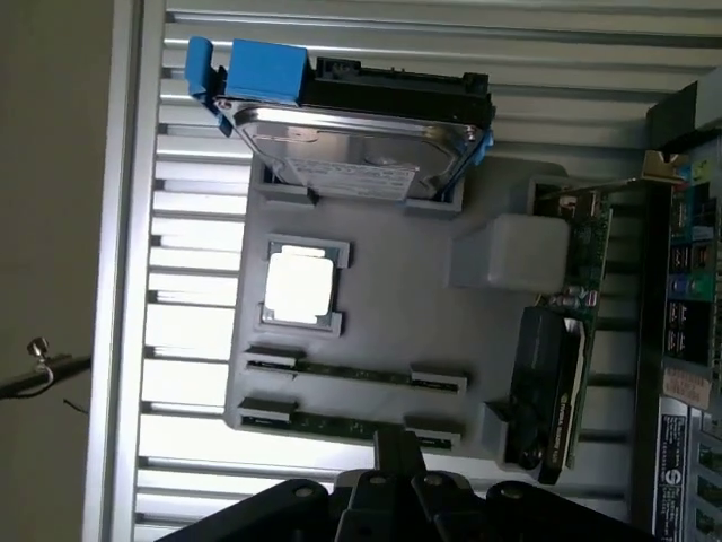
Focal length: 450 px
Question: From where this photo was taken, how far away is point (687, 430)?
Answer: 11.4 inches

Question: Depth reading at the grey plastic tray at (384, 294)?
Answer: 12.0 inches

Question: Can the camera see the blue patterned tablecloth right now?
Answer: No

